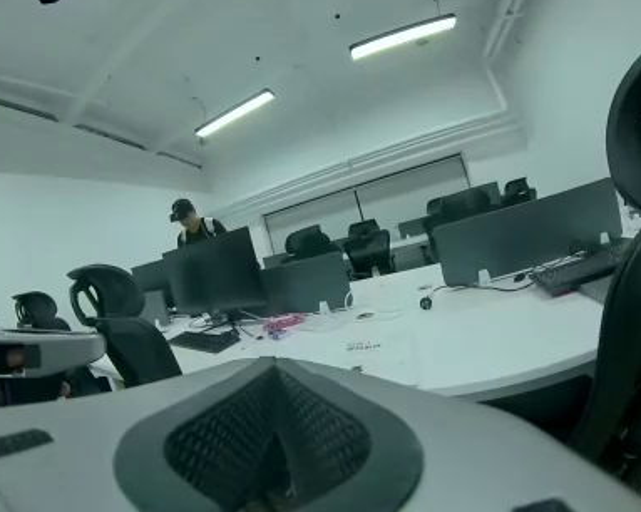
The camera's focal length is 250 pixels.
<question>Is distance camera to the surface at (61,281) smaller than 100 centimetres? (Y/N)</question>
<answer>N</answer>
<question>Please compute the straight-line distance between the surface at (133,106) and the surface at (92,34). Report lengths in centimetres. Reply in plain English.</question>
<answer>distance from the surface at (133,106) to the surface at (92,34) is roughly 127.5 centimetres</answer>
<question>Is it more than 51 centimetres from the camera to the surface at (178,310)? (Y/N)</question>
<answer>Y</answer>
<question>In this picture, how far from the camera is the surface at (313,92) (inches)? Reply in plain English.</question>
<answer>The surface at (313,92) has a depth from the camera of 136.5 inches.</answer>
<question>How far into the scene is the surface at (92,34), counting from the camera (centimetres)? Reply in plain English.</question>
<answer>The camera is separated from the surface at (92,34) by 127.8 centimetres.</answer>
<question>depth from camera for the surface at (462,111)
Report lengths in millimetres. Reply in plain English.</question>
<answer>The distance between the lens and the surface at (462,111) is 3128 millimetres.</answer>
